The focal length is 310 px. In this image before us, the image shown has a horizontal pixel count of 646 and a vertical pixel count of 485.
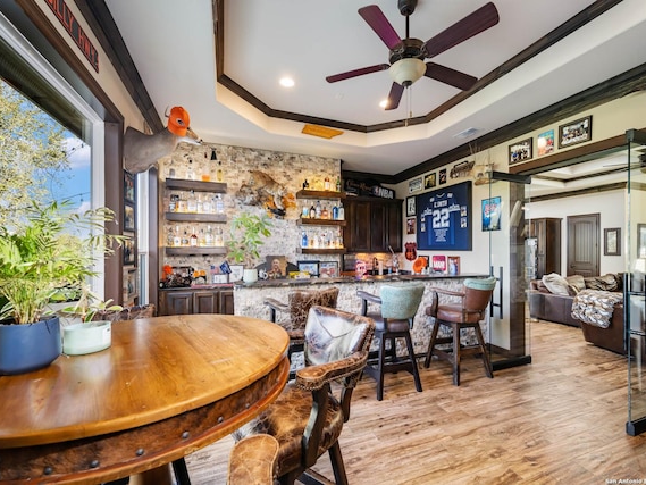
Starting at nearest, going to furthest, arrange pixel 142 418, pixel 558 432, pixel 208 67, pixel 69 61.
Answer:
1. pixel 142 418
2. pixel 69 61
3. pixel 558 432
4. pixel 208 67

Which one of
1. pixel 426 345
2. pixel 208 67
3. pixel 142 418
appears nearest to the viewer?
pixel 142 418

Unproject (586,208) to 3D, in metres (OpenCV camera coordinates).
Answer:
(6.40, -0.83, 7.20)

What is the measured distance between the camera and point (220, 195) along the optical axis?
5.05 metres

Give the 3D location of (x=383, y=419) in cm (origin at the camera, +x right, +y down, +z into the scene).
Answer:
(49, 141, 246)

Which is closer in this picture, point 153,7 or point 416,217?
point 153,7

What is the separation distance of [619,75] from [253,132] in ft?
13.3

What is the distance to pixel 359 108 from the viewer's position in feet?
13.5

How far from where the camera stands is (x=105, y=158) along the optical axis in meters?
2.67

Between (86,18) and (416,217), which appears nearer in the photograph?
(86,18)

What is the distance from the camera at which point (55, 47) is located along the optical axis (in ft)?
5.72

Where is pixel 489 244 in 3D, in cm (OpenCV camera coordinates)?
(228, 3, 411)

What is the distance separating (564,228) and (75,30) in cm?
963

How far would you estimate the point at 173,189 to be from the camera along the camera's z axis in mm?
4793

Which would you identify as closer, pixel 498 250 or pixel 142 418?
pixel 142 418

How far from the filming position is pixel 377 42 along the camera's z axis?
2.76m

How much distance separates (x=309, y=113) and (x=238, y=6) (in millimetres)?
1952

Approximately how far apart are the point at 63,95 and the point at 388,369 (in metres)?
3.29

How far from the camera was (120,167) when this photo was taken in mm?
2710

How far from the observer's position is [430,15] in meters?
2.43

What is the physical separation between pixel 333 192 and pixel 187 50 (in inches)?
124

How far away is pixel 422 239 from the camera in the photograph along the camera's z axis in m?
5.83

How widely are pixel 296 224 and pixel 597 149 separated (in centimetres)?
408
